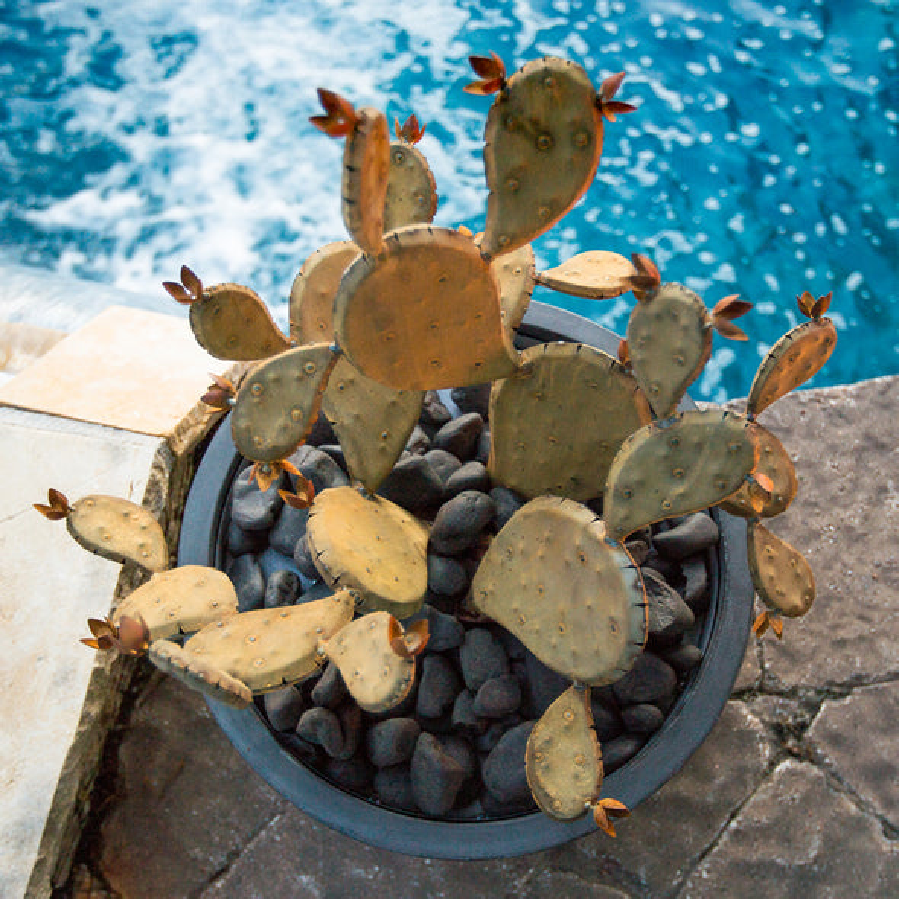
Operator: Of the tan cactus pad near [538, 151] and the dark gray planter pot near [521, 825], which one is farther from the camera?
[A] the tan cactus pad
[B] the dark gray planter pot
Robot: [B]
Operator: Before the grasp: does the dark gray planter pot near [521, 825] fit within a 0.3 meters grip aperture?
[A] No
[B] Yes
Robot: [A]
Operator: Do you know how wide the tan cactus pad near [538, 151] is?
[A] 0.10 meters
[B] 0.04 meters
[C] 0.15 meters
[D] 0.06 meters
Robot: [A]
Operator: What's the distance between the tan cactus pad near [538, 151] and the dark gray planter pot near [521, 825]?
[A] 5.81 meters
[B] 1.40 meters
[C] 0.69 meters
[D] 2.85 meters
Robot: [C]
Operator: The tan cactus pad near [538, 151]: how long?
[A] 0.26 meters
[B] 0.17 meters
Robot: [B]
